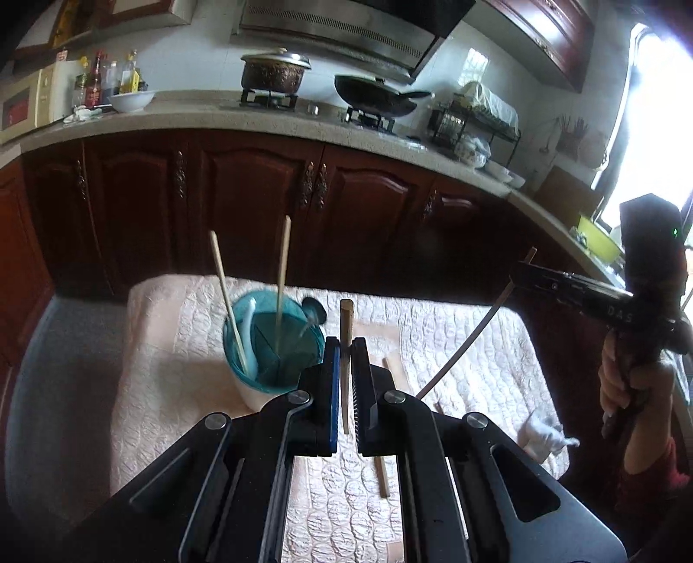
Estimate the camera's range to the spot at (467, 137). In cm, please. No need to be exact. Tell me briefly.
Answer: The spot at (467, 137) sits 107 cm from the camera.
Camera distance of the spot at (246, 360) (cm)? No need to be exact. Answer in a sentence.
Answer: Looking through the camera, the spot at (246, 360) is about 30 cm away.
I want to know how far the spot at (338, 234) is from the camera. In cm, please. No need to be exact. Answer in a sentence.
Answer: The estimated depth of the spot at (338, 234) from the camera is 92 cm.
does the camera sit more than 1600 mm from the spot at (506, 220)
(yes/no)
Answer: No
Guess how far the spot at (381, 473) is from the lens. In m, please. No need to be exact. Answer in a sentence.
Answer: Seen from the camera, the spot at (381, 473) lies at a depth of 0.30 m.
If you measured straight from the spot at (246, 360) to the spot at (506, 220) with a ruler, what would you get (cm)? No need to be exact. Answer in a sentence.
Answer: A straight line from the spot at (246, 360) to the spot at (506, 220) would be 109 cm long.
